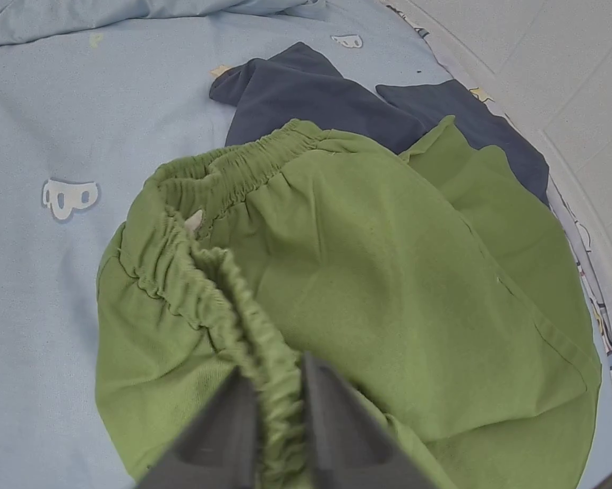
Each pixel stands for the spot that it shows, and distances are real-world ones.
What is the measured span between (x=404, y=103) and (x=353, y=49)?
13.4 cm

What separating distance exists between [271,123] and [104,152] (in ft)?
0.462

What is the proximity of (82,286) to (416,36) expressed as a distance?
24.85 inches

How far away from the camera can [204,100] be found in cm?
22.8

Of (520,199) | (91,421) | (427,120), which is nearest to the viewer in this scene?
(91,421)

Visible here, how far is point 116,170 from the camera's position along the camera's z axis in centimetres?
17.5

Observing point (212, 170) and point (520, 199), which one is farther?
point (520, 199)

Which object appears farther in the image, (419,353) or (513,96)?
(513,96)

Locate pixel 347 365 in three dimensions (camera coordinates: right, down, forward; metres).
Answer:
(0.019, 0.053, 0.118)

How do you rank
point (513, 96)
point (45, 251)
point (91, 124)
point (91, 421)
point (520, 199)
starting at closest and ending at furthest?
point (91, 421) → point (45, 251) → point (91, 124) → point (520, 199) → point (513, 96)

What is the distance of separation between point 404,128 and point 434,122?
73mm

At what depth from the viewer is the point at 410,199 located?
0.481 ft

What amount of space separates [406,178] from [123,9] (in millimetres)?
452

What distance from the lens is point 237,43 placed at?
0.290m

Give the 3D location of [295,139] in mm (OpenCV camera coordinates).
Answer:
(-6, -70, 178)

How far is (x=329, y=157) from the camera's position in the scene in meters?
0.168

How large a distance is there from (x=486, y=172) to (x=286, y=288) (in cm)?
21.8

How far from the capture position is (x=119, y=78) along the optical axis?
220 millimetres

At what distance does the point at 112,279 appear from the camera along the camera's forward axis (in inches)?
4.09

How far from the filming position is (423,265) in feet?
0.446

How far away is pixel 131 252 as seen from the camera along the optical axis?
0.104 metres

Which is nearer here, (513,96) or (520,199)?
(520,199)

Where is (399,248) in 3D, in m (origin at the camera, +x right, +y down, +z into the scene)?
(0.046, 0.002, 0.133)
